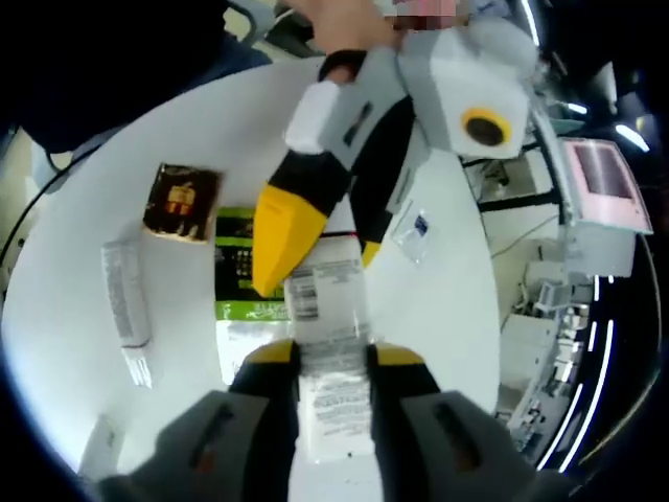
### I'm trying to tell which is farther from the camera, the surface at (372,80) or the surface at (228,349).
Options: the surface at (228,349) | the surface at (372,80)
the surface at (228,349)

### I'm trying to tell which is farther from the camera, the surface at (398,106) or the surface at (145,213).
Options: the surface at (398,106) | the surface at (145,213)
the surface at (145,213)

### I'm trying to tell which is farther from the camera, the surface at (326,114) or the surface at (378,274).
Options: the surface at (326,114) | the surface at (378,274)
the surface at (378,274)

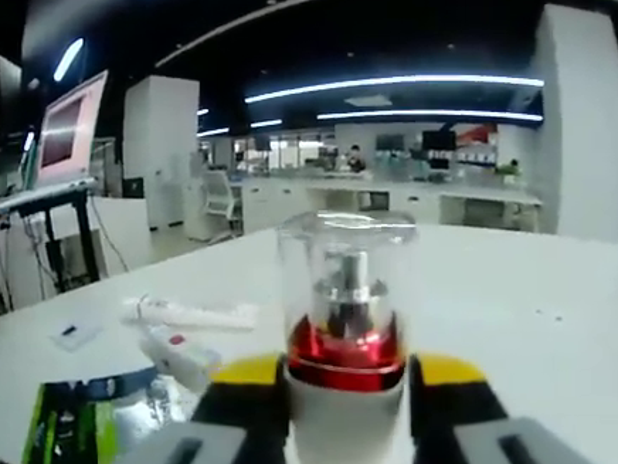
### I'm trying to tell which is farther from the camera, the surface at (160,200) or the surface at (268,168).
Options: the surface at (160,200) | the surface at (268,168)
the surface at (268,168)

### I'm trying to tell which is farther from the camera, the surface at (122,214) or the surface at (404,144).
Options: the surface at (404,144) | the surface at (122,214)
the surface at (404,144)

